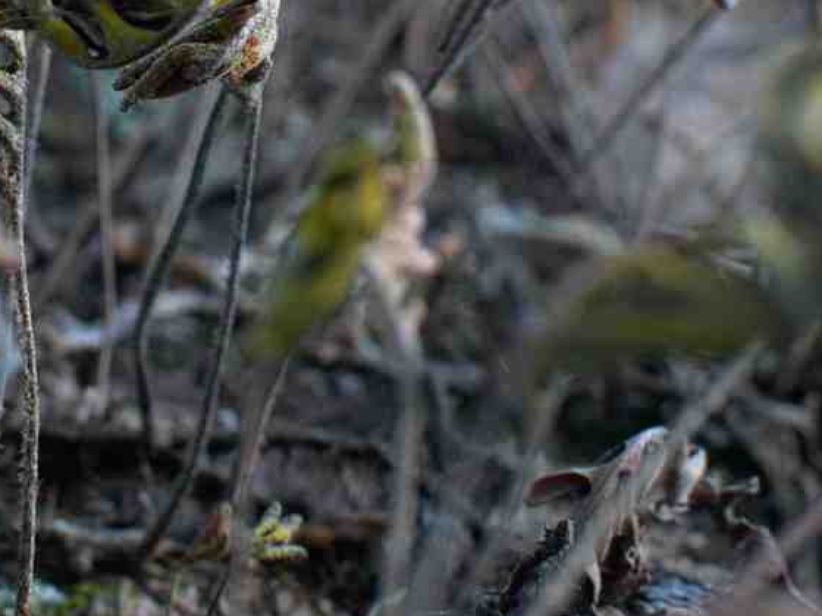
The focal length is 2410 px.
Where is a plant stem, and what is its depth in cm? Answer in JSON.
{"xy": [27, 376], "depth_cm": 18.2}
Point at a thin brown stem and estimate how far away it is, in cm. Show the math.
Position in the image: (219, 327)
Edge pixels: (148, 556), (267, 77)
Span in pixels = √((267 - 148)² + (556 - 77)²) = 494 px
True span ≈ 4.0 cm
Distance = focal length · true span / span in pixels = 2410 · 4.0 / 494 = 19.5 cm
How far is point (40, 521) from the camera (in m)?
0.21
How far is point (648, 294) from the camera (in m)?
0.14
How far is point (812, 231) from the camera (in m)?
0.14
